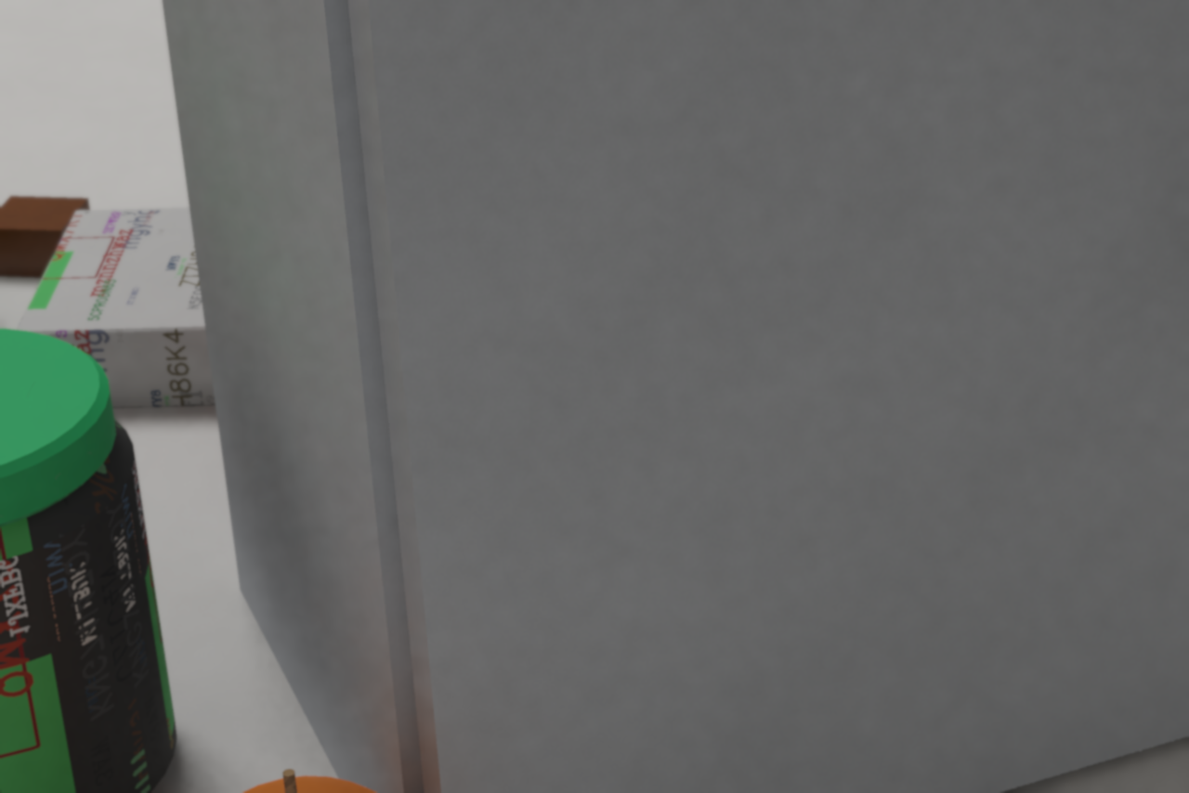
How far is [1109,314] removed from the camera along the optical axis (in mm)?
555

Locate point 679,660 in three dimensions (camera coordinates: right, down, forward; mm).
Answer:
(18, 57, 552)

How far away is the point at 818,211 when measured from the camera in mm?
515

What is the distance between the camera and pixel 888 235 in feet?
1.721

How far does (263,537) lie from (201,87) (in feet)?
0.397

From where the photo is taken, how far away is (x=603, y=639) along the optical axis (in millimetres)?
542

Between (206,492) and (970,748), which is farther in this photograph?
(206,492)

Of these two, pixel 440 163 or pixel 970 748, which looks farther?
pixel 970 748

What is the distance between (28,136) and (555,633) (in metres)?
0.539

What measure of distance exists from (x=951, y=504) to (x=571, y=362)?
0.339 ft

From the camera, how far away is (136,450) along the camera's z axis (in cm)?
77.8

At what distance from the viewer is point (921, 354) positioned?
0.541m

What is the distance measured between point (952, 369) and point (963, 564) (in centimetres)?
5.0

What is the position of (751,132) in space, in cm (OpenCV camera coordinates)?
(3.1, -5.2, 50.1)

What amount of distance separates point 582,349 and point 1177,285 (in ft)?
0.460

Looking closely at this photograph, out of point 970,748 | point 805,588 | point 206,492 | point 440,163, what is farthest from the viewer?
point 206,492

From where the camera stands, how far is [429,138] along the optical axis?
0.476m

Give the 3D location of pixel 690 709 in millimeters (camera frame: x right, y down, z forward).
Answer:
(21, 69, 559)

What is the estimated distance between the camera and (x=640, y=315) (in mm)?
510

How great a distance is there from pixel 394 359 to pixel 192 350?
30.5cm

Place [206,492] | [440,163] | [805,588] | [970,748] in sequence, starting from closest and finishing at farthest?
[440,163], [805,588], [970,748], [206,492]

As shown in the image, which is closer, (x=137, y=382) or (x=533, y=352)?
(x=533, y=352)

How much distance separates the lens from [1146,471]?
1.901ft
